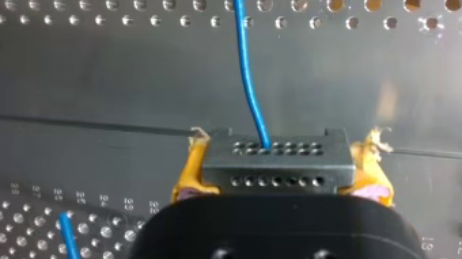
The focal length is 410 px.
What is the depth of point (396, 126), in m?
0.23
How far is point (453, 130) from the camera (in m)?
0.22
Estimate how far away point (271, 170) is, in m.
0.11
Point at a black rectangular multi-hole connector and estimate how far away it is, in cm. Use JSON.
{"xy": [306, 163], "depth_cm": 11.1}
